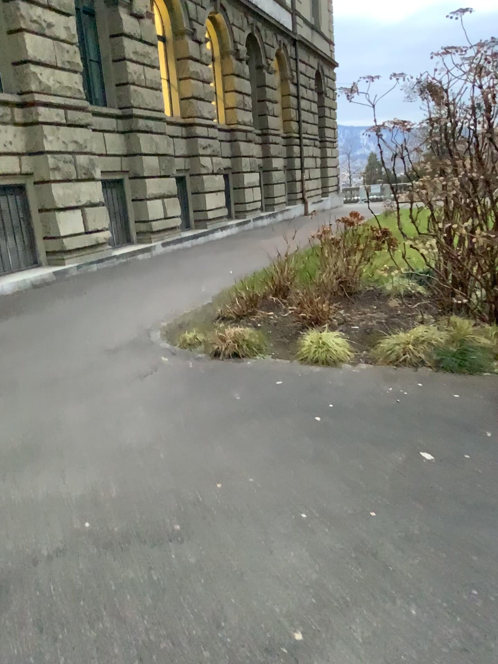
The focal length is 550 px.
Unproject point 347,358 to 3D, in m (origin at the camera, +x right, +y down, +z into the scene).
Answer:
(0.84, 0.28, 4.63)

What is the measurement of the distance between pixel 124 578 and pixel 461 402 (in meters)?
2.48

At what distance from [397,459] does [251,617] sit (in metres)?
1.34

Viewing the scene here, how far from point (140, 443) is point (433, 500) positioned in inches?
68.5

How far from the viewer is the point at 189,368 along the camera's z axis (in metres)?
4.74

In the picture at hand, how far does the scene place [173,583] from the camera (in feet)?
7.25

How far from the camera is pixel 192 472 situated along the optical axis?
3.05 metres

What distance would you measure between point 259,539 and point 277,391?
1.73 metres

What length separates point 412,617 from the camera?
198cm

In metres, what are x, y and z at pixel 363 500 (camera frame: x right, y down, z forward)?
(0.56, 0.85, 2.68)

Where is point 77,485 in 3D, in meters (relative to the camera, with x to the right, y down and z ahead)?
(-0.92, 0.87, 3.00)

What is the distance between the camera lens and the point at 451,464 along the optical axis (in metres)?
2.94

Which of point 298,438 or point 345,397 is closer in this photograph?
point 298,438

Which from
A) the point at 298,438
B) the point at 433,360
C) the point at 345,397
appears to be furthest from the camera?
the point at 433,360

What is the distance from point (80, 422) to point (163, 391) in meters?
0.70

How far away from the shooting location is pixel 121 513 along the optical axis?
2.70 meters

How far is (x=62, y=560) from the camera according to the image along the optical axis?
7.85 feet

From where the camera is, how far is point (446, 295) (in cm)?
463

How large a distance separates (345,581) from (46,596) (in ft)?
3.87

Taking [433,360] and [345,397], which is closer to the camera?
[345,397]

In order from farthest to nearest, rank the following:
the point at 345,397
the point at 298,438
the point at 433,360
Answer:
1. the point at 433,360
2. the point at 345,397
3. the point at 298,438

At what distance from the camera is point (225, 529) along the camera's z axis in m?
2.53
